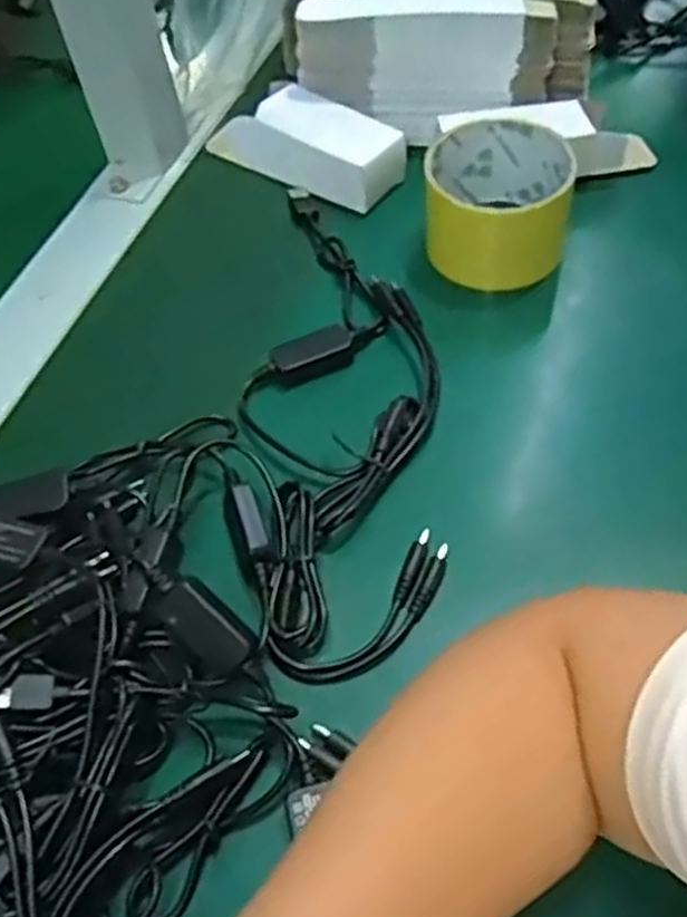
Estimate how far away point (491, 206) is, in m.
0.47
